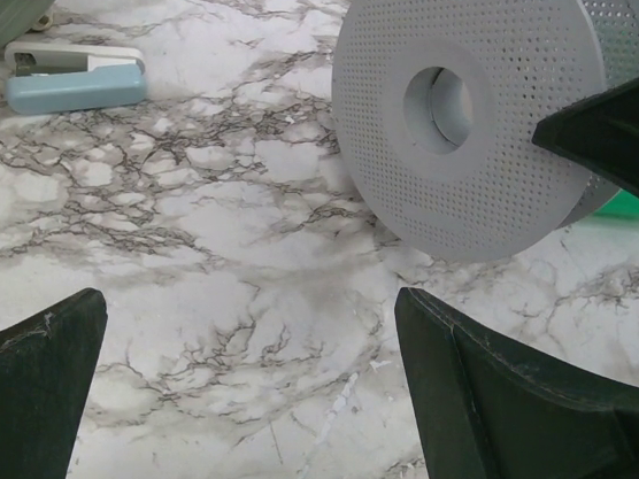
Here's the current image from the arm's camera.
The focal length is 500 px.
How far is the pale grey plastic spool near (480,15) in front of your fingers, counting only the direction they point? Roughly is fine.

about 18 centimeters

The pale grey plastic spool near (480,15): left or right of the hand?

right

